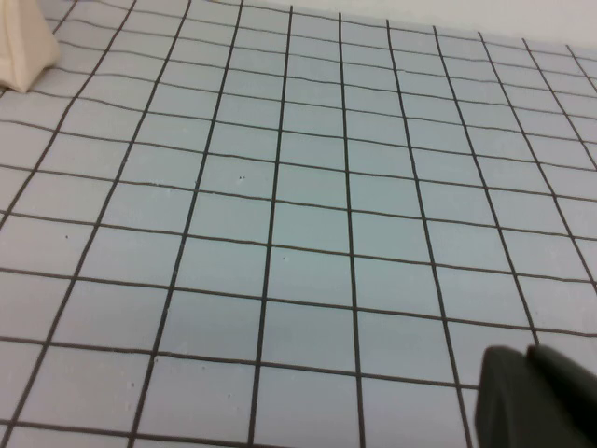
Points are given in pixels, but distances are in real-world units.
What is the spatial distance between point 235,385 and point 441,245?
174 mm

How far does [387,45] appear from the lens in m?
0.56

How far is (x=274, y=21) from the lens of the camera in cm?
55.1

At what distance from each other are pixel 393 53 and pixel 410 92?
0.223ft

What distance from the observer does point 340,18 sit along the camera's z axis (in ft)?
1.92

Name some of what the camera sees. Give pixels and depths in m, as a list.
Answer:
- case [22, 44]: 0.386 m

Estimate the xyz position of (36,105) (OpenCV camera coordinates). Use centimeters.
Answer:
(-17.7, -8.8, 39.6)

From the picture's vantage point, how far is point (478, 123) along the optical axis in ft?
1.61

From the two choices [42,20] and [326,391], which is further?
[42,20]

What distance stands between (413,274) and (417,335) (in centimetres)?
4.6

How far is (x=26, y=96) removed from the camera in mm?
400

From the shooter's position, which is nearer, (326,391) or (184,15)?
(326,391)

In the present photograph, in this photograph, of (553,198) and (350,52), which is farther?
(350,52)

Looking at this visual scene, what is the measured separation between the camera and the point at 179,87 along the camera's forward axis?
44.3 centimetres

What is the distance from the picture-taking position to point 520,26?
2.056 ft

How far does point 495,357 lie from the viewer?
0.357ft

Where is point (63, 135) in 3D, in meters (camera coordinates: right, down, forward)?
(-0.152, -0.063, 0.379)

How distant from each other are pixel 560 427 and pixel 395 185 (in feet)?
1.10
